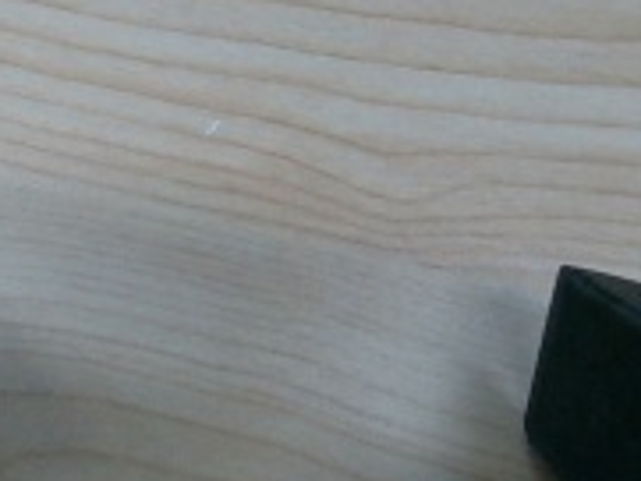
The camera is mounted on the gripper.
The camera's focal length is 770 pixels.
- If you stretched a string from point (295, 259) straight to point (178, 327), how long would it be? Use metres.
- That's roughly 0.02 m.
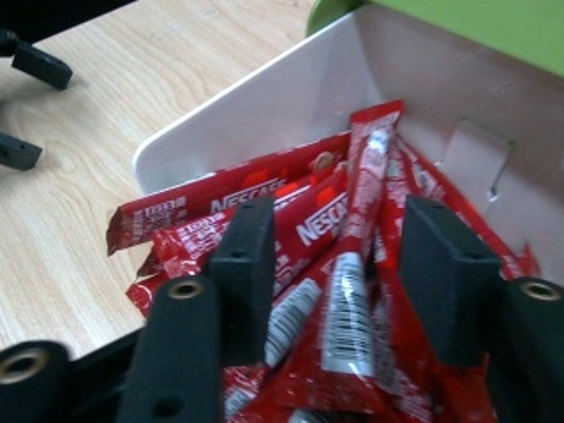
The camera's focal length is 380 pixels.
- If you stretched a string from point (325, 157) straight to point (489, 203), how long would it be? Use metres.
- That's roughly 0.09 m.
